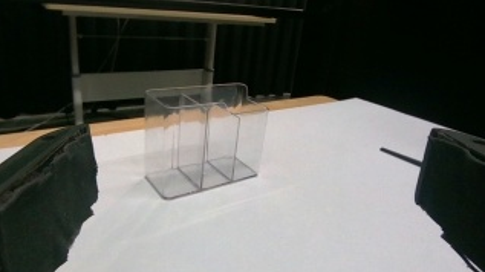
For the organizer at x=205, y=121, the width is 13.2 cm.
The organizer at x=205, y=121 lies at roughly 33.4 cm from the camera.
